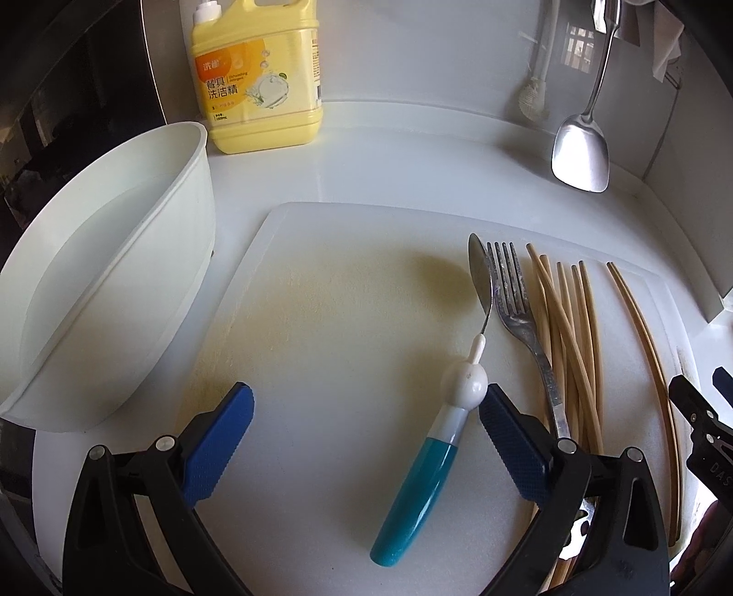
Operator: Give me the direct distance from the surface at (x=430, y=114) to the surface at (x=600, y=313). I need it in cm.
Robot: 29.6 centimetres.
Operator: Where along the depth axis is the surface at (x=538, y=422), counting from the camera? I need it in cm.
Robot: 7.5 centimetres.
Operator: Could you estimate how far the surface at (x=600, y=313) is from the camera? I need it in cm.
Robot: 14.0 centimetres.
